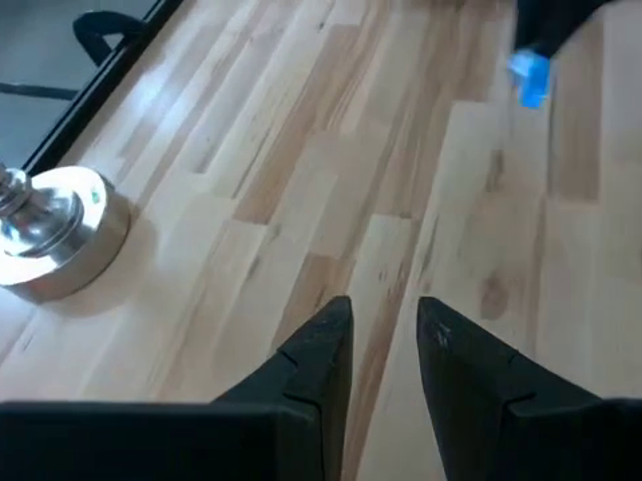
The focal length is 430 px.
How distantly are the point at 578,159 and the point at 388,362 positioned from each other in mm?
238

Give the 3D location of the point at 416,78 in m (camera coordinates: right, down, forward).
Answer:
(0.101, -0.171, 0.450)

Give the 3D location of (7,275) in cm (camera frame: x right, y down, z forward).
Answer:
(-26.5, 3.0, 38.1)

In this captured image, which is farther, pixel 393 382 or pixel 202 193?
pixel 202 193

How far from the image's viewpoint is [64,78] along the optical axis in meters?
2.322

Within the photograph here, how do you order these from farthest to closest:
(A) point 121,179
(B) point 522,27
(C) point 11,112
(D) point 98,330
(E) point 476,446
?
1. (C) point 11,112
2. (A) point 121,179
3. (D) point 98,330
4. (B) point 522,27
5. (E) point 476,446

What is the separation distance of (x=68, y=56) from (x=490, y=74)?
265.2 centimetres

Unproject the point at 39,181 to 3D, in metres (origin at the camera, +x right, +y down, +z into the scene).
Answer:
(-0.265, -0.056, 0.425)

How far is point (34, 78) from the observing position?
2387 mm

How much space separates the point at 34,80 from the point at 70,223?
2.512 m

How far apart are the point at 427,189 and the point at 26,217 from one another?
0.342m

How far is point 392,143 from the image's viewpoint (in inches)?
16.13

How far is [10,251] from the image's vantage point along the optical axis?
0.385 m

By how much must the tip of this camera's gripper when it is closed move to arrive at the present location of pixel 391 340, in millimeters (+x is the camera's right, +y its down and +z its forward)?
(34, 53, 205)

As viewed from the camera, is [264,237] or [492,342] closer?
[492,342]

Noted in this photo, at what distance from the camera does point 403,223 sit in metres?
0.361

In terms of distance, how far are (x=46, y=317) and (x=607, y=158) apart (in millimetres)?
505

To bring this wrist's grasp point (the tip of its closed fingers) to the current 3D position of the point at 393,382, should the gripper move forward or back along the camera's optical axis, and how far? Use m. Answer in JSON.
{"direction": "forward", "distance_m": 0.189}

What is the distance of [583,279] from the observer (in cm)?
30.3

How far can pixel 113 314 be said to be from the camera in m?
0.379

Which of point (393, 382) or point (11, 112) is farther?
point (11, 112)

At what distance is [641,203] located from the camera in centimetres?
32.3

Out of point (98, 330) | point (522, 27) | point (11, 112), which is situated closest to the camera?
point (522, 27)

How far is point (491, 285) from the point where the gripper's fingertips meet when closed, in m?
0.237

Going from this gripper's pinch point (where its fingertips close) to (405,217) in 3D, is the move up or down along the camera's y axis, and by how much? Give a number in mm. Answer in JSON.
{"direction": "up", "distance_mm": 40}

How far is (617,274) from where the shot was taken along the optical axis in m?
0.299

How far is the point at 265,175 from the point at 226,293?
0.124 meters
